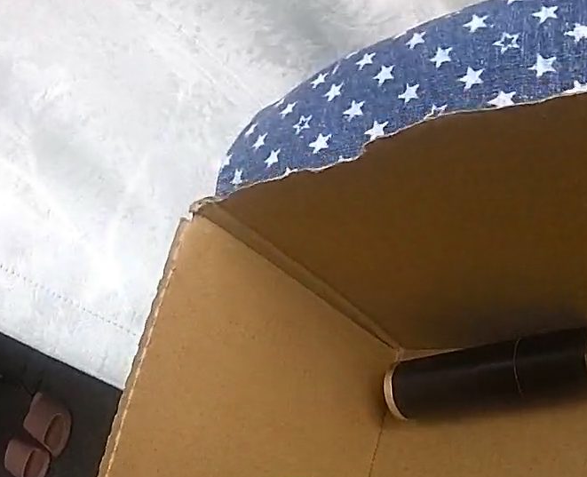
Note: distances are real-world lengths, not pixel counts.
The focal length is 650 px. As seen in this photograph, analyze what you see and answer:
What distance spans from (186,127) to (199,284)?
24.2cm

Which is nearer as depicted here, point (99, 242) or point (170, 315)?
point (170, 315)

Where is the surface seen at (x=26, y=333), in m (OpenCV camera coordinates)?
(-0.134, 0.043, 0.313)

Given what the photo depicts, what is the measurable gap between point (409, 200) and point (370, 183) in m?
0.011

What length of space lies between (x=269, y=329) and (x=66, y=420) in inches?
53.62

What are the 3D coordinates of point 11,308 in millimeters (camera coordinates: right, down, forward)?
(-139, 30, 308)

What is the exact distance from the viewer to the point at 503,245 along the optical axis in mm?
171

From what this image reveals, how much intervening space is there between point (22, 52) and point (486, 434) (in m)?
0.301

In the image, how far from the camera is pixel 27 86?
0.340 m

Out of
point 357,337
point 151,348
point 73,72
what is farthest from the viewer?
point 73,72

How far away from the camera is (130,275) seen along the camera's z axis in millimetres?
378

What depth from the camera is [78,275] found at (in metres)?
0.351

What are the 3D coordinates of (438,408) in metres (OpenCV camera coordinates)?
(0.051, 0.059, 0.226)

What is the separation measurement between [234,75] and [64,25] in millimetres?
133

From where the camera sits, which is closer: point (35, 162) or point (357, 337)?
point (357, 337)

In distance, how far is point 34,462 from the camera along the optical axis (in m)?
1.421

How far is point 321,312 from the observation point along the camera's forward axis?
9.14 inches

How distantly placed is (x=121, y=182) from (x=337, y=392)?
205mm

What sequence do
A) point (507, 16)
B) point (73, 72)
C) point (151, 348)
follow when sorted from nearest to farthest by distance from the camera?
point (151, 348) < point (507, 16) < point (73, 72)

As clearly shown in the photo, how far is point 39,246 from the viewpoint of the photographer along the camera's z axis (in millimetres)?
336

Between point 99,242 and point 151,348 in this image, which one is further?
point 99,242

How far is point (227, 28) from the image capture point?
1.462 ft

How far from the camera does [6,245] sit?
0.317 meters
